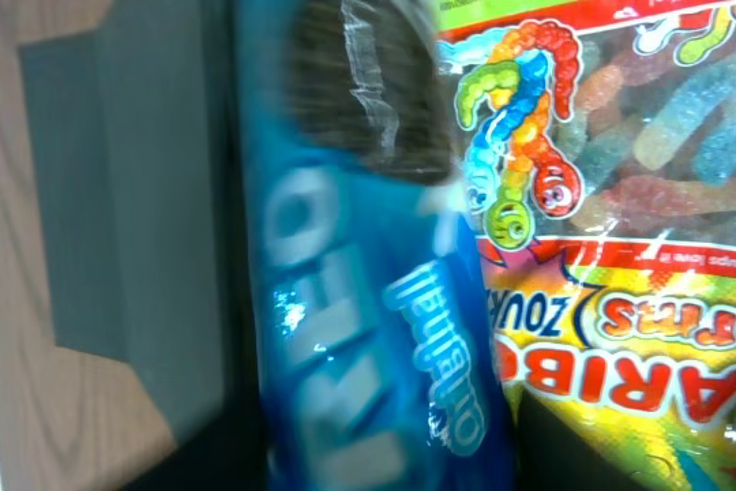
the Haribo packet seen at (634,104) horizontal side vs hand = right
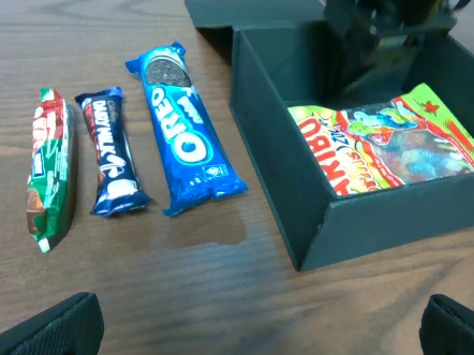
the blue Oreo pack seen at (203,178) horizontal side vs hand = left
